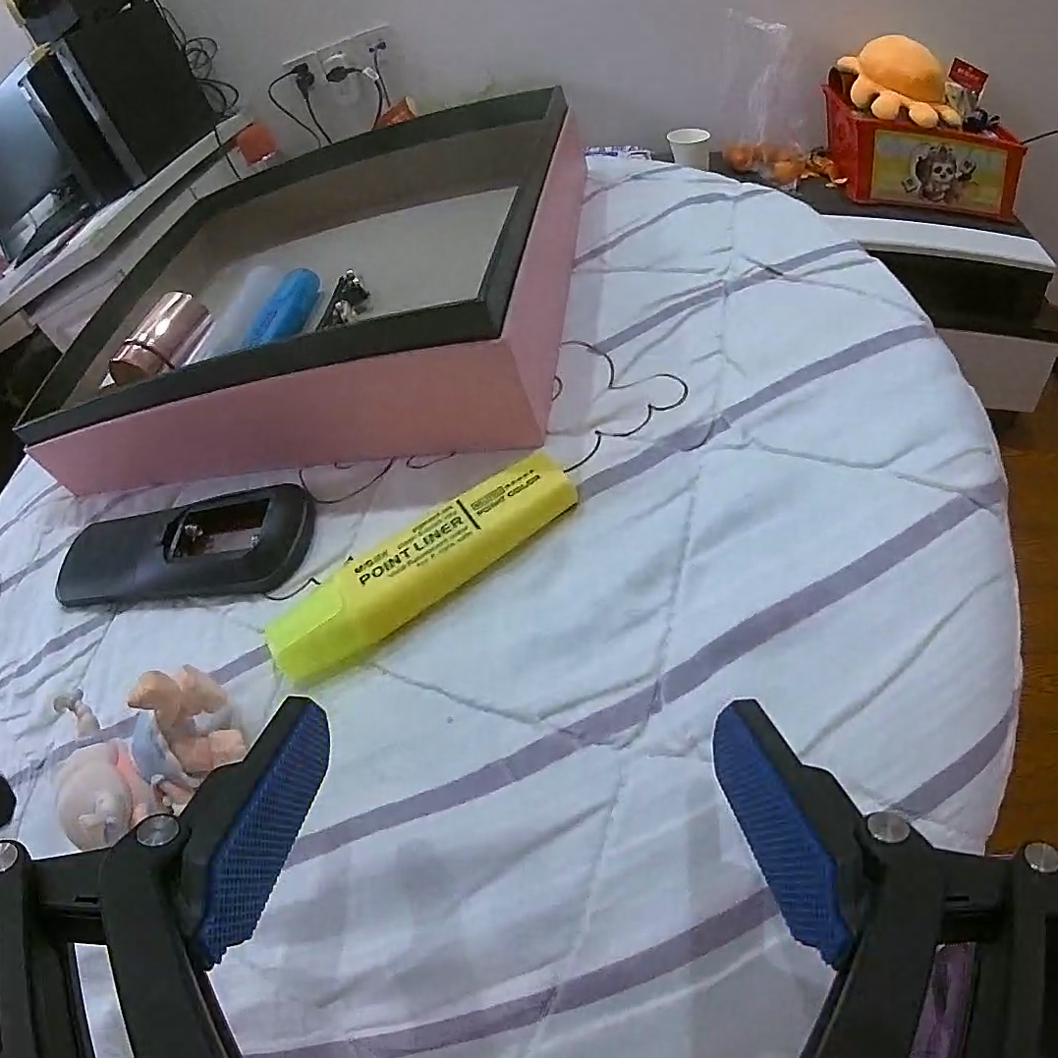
Check the length of the yellow highlighter. Answer: 10.4 cm
Need depth of the blue tube from the camera. Answer: 27.6 cm
What's the depth of the yellow highlighter in this frame? Answer: 17.3 cm
From where this photo was taken, how far away is the copper cylinder? Answer: 25.9 cm
